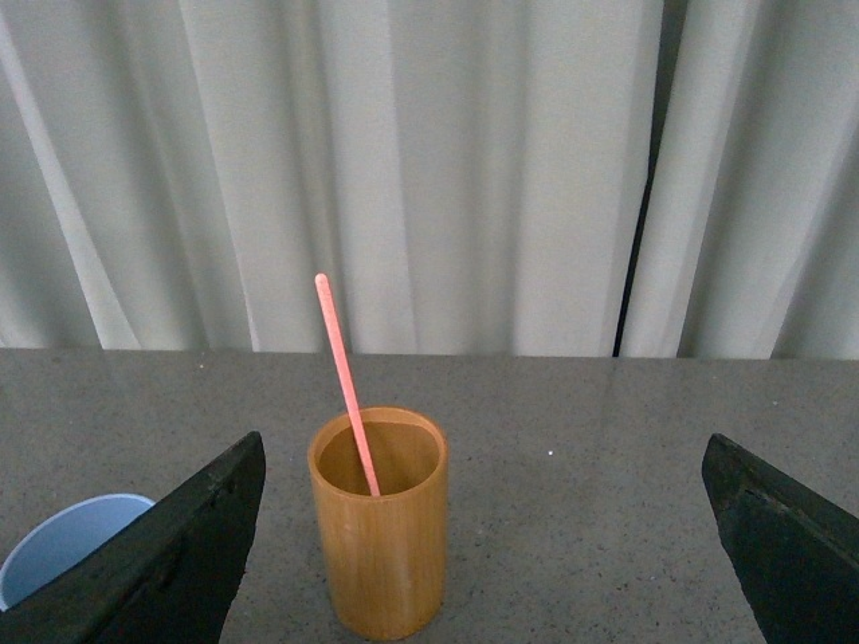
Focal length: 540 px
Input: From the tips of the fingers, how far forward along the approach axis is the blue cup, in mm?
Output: approximately 129 millimetres
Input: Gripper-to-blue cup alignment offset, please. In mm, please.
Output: left: 211 millimetres, then down: 182 millimetres
